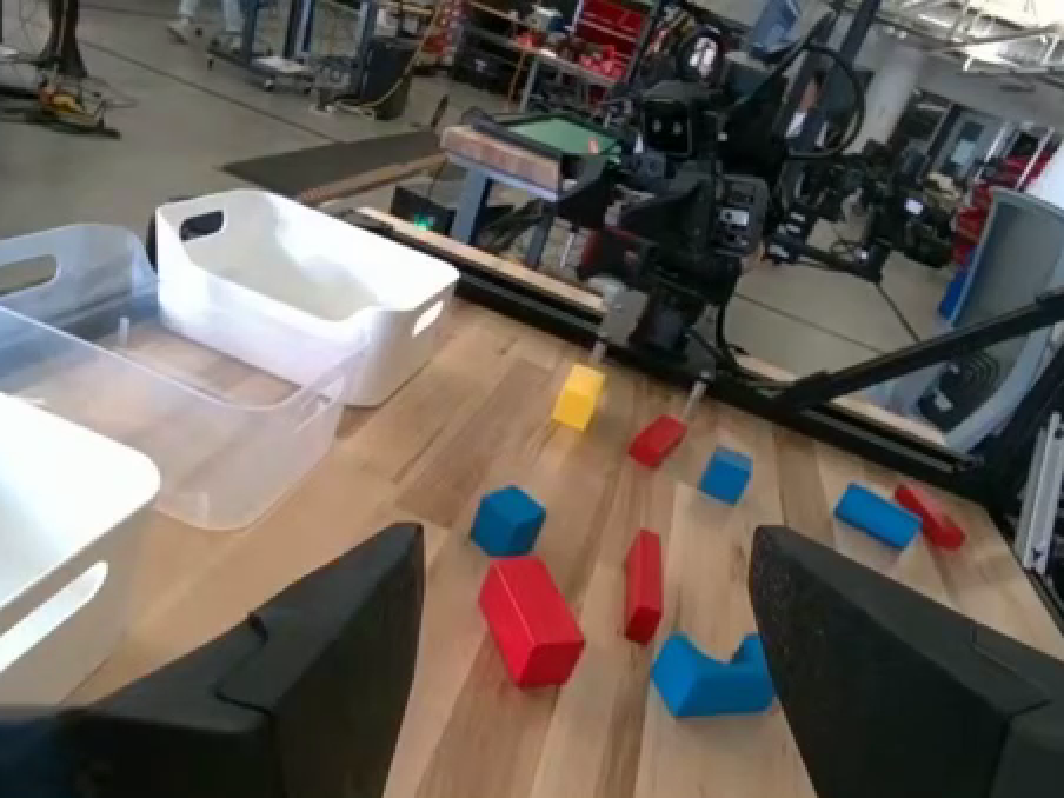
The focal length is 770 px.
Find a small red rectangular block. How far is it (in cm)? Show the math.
Pixel: (942, 533)
Endpoints: (904, 486), (955, 547)
Size in pixels = √((955 − 904)² + (547 − 486)²) = 80 px
Real size ≈ 7.3 cm
Depth = focal length × real size / size in pixels = 770 × 7.3 / 80 = 70.3 cm
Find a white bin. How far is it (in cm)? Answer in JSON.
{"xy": [283, 274], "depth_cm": 64.0}
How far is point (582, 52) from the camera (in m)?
4.010
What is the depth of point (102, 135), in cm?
355.7
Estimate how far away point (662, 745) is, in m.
0.362
